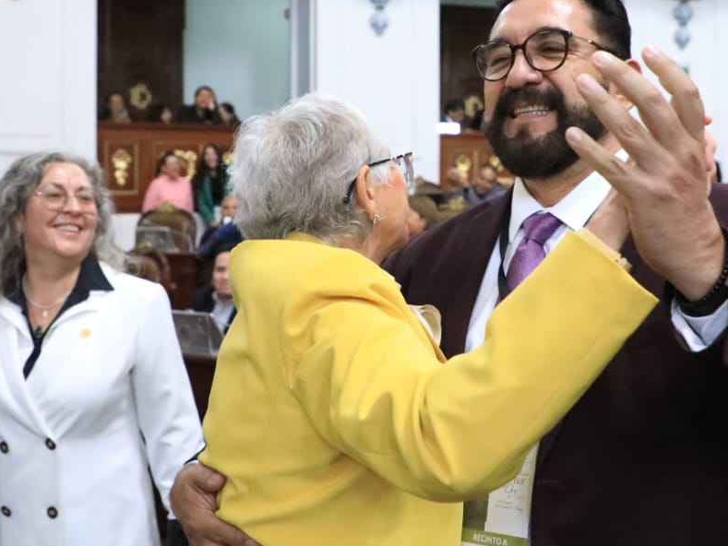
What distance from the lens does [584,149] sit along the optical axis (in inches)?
39.0

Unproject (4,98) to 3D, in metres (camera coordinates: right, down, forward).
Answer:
(-3.36, -1.63, 10.08)

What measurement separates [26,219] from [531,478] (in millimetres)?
1568

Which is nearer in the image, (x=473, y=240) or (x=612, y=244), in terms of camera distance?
(x=612, y=244)

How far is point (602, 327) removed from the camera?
1022 millimetres

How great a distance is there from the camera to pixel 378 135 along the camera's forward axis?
58.9 inches

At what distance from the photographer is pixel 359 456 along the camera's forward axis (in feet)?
3.79

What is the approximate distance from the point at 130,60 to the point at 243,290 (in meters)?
14.5

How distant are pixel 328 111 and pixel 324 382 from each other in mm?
442

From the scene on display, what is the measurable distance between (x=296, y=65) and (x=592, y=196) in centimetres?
1084

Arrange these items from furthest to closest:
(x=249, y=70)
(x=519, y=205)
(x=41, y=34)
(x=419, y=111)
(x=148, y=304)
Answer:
(x=249, y=70), (x=419, y=111), (x=41, y=34), (x=148, y=304), (x=519, y=205)

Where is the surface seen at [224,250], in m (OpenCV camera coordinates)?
(-0.72, -0.12, 5.49)

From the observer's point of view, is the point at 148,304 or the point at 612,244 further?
the point at 148,304

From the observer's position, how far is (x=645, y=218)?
102 centimetres

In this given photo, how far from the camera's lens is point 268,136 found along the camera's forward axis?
1.46m

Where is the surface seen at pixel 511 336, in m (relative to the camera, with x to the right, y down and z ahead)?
(0.15, 0.06, 1.04)

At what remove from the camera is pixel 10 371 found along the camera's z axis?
91.5 inches

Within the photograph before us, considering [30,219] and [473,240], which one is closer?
[473,240]

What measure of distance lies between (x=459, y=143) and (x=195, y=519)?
38.1ft

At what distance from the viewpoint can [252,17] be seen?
15.6m

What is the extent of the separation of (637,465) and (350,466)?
0.37 m

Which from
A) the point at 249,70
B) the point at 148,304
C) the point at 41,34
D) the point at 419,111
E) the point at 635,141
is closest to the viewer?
the point at 635,141

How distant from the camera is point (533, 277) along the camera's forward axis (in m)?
1.05
